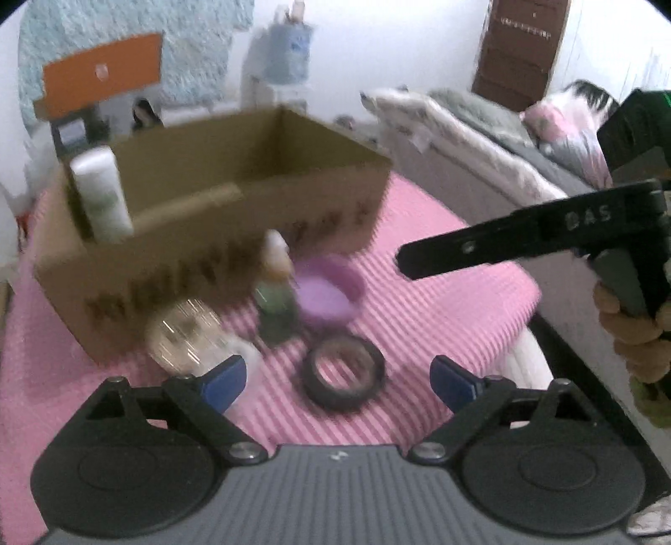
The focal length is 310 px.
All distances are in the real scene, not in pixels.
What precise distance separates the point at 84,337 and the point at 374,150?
283 mm

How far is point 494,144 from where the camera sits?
23.09 inches

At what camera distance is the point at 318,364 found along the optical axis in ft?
0.749

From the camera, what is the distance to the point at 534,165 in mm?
541

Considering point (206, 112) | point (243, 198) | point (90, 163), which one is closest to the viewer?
point (243, 198)

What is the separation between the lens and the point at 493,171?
0.542 meters

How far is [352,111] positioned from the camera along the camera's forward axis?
1.952 metres

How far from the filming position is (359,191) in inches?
10.15

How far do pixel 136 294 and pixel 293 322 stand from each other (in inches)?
4.61

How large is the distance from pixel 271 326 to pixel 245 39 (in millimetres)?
1784

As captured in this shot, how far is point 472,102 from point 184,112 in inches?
56.74

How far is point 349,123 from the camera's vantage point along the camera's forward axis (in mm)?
1900

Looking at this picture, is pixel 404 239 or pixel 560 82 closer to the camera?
pixel 404 239

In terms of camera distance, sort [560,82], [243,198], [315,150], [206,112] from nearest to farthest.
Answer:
[243,198], [315,150], [206,112], [560,82]

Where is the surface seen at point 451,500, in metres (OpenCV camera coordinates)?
(0.020, 0.039, 0.044)

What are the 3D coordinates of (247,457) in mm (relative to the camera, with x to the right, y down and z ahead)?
(-19, 37, 57)

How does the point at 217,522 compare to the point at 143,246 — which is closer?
the point at 217,522

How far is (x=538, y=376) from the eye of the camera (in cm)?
28.3

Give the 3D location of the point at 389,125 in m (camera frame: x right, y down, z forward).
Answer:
(0.133, -0.415, 0.736)

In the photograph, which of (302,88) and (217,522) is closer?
(217,522)

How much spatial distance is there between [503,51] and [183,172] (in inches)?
115.75

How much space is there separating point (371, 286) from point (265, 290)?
0.121m

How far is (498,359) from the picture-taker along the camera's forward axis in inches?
10.04
